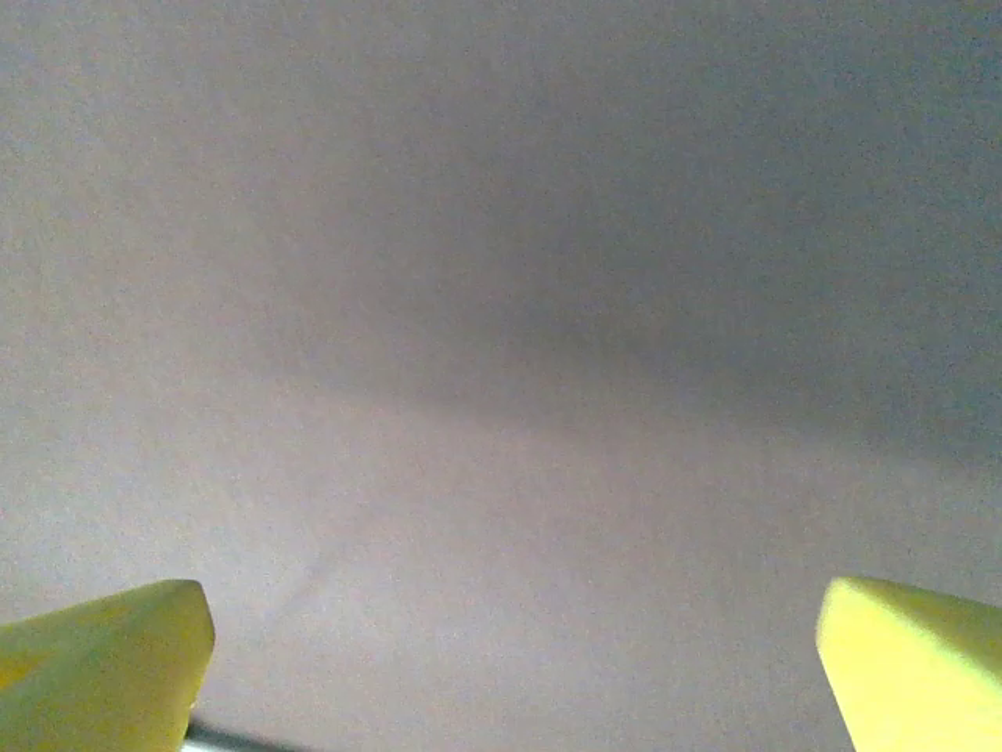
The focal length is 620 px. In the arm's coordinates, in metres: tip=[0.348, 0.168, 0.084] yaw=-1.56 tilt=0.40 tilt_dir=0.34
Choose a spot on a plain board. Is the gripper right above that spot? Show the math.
Plain board: pixel (501, 314)
Spot straight below the gripper: (544, 502)
Offset right in the image ≈ -0.009 m
Offset up in the image ≈ 0.047 m
Image right, in the arm's axes = (cos(yaw), sin(yaw)) = (cos(-1.56), sin(-1.56)) = (0.011, -1.000)
Image up, in the arm's axes = (-sin(yaw), cos(yaw)) = (1.000, 0.011)
Move = offset right × image right + offset up × image up = -0.009 × (0.011, -1.000) + 0.047 × (1.000, 0.011) = (0.047, 0.010) m
Target = tip + move = (0.348, 0.168) + (0.047, 0.010) = (0.395, 0.178) m
Distance to move = √(0.047² + 0.010²) = 0.048 m
Lined up (within 0.02 m)? 0.048 ≥ 0.02, so no
